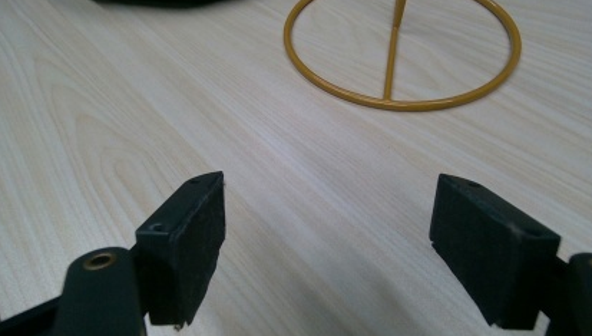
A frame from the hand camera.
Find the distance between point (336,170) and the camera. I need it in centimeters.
Maybe 15.8 cm.
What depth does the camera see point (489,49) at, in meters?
Maybe 0.200 m.
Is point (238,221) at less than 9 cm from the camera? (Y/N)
N.
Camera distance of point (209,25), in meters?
Roughly 0.241 m from the viewpoint.
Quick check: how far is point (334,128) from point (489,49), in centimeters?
I get 12.1 cm.
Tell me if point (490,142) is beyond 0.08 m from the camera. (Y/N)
Y.
